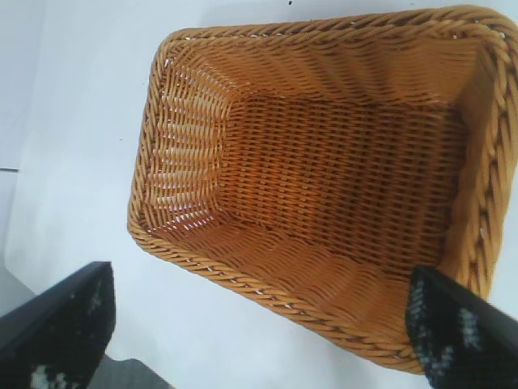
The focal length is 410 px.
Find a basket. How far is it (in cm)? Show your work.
Position in the image: (324, 28)
Edges: (322, 20), (322, 336)
Size in pixels = 336 - 20 = 316 px
True size: about 18.6 cm
Distance from the camera = focal length * true size / size in pixels = 410 * 18.6 / 316 = 24.1 cm
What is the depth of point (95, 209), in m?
0.540
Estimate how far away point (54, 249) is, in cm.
59.7
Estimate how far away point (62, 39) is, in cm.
61.8
